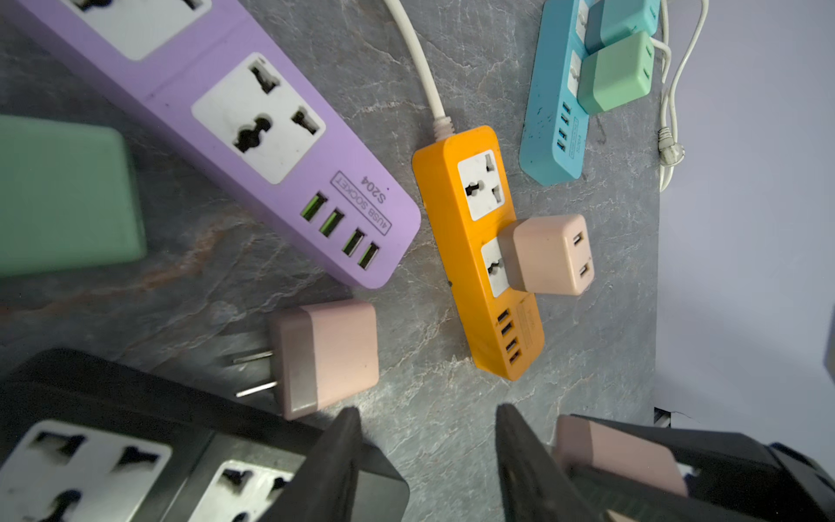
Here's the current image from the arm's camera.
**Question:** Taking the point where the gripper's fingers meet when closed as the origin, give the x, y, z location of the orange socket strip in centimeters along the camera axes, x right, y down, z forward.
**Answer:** (5.5, -0.9, 10.1)

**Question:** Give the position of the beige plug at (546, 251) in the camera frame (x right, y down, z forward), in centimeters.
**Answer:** (7.0, -0.3, 16.6)

